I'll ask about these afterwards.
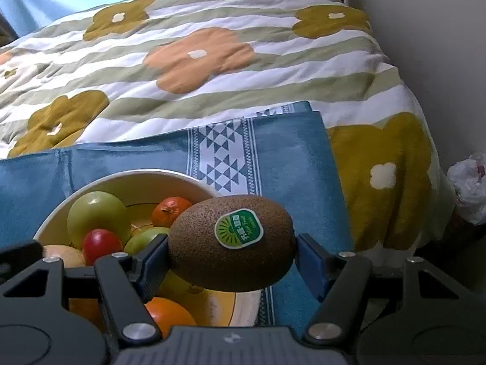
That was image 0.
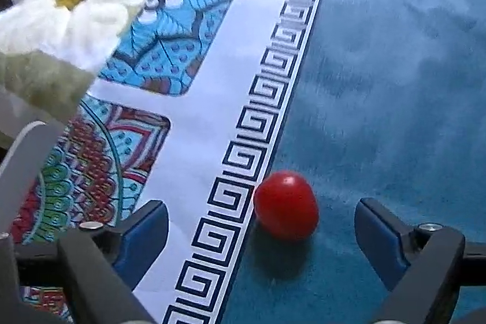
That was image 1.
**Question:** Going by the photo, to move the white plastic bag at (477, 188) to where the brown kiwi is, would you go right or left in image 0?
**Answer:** Left

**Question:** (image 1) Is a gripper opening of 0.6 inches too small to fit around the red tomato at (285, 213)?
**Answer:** Yes

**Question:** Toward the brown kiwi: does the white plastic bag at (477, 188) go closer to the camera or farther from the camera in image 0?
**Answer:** Closer

